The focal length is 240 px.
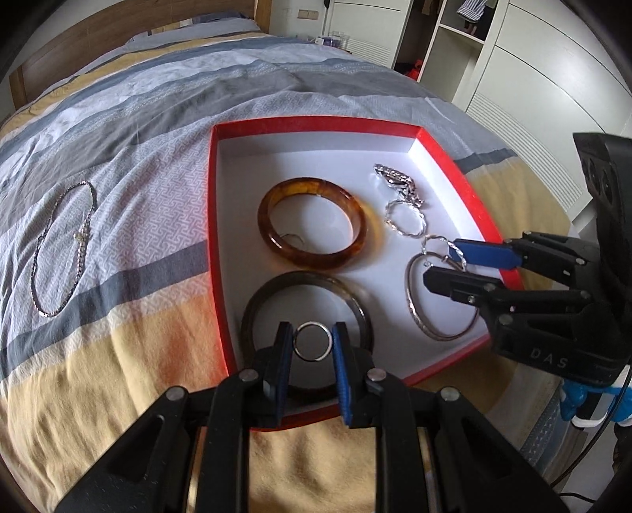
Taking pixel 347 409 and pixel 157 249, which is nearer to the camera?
pixel 347 409

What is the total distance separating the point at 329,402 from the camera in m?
0.113

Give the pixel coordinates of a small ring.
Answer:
(313,340)

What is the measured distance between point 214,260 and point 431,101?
514mm

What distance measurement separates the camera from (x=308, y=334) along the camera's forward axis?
13.5cm

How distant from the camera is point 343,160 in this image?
0.210 metres

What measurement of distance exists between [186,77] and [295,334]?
522 mm

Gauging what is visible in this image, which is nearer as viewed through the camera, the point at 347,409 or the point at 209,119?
the point at 347,409

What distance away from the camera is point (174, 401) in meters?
0.061

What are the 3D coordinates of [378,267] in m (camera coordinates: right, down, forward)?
(0.045, 0.001, 0.163)

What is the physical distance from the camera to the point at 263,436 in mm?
101

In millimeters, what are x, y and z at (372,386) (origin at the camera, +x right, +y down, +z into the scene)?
(21, 41, 75)

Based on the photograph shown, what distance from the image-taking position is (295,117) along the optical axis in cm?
17.5

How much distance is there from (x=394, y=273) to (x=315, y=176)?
0.335 ft

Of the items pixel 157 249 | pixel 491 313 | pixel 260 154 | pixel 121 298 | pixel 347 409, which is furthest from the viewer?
pixel 260 154

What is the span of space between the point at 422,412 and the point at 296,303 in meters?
0.094

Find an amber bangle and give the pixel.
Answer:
(311, 223)

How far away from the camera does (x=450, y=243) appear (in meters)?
0.167

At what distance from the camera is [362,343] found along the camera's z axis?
134 millimetres

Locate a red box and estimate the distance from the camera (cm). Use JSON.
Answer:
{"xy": [446, 158], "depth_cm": 18.8}
